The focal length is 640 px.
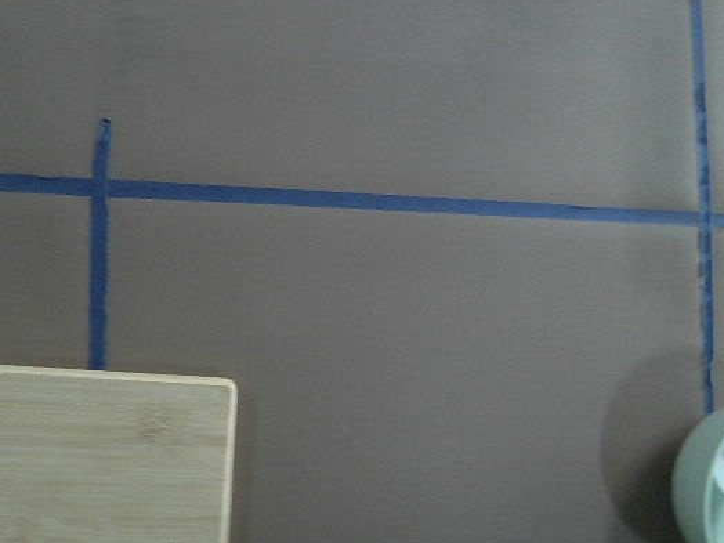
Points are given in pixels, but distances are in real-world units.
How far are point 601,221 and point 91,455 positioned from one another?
0.343 meters

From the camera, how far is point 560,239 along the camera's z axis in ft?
1.398

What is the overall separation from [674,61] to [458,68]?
0.165 metres

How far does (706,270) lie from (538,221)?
0.441 ft

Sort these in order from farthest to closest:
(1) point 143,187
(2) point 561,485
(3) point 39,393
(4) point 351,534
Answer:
(2) point 561,485
(4) point 351,534
(1) point 143,187
(3) point 39,393

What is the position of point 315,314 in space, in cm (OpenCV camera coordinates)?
(-2.7, 2.5, 37.9)

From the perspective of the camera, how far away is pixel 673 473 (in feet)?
1.455

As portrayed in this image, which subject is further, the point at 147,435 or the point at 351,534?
the point at 351,534

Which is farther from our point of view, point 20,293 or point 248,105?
point 248,105

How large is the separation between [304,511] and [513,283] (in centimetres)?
19.0

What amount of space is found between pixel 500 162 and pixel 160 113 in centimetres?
21.1

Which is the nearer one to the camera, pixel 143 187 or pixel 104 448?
pixel 104 448

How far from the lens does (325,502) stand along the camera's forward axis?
14.84 inches

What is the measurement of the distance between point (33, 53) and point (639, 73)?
0.384m

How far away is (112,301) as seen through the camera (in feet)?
1.139

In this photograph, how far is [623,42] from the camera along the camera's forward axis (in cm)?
44.6

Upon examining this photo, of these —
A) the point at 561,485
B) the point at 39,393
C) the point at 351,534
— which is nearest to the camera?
the point at 39,393

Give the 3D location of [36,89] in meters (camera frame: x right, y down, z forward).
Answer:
(-0.176, -0.099, 0.339)

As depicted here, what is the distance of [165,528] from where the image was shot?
33.8 cm

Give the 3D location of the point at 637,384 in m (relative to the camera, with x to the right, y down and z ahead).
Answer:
(0.184, 0.076, 0.439)

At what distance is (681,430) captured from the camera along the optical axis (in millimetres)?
447

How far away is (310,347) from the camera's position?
37.7cm

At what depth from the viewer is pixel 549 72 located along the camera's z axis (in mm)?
428
